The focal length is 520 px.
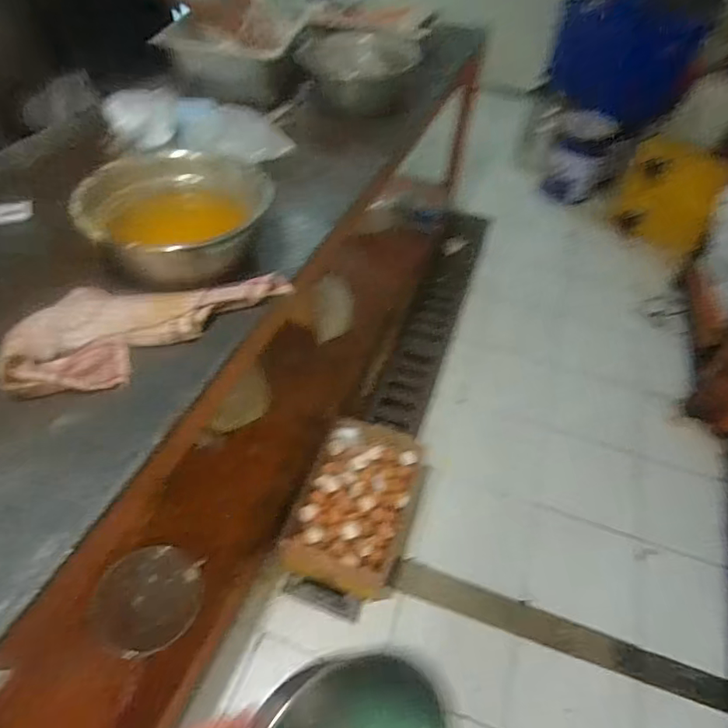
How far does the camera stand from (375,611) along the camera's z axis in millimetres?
1325

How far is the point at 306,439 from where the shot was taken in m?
1.816

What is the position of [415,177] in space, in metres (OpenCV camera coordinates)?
(0.247, -0.890, 2.463)

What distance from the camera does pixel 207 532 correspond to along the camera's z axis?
130.1cm

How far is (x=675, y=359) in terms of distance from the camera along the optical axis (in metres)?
2.143

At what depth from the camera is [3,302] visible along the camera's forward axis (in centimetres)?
104.2

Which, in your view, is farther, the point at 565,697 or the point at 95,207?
the point at 565,697

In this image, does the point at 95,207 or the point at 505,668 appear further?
the point at 505,668

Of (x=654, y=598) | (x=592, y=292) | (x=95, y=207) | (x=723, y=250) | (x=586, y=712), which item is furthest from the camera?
(x=592, y=292)

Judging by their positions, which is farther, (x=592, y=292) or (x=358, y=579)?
(x=592, y=292)

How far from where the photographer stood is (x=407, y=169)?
241.7cm

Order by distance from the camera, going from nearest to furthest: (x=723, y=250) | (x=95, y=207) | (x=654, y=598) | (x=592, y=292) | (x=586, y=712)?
(x=95, y=207) < (x=586, y=712) < (x=654, y=598) < (x=723, y=250) < (x=592, y=292)

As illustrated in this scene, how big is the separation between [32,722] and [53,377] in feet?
2.702

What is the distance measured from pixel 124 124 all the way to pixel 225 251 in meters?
0.643

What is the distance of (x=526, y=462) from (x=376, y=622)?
0.851 m

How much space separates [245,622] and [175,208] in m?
1.024

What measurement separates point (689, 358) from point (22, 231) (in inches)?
90.25

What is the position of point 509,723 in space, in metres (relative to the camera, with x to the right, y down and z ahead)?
(0.347, 0.857, 1.228)

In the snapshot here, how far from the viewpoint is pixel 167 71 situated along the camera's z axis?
54.64 inches

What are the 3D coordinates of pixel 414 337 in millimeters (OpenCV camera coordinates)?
(198, -103, 2035)

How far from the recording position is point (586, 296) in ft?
7.840

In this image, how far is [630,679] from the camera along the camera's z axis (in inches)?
50.61

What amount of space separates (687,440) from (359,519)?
4.391ft
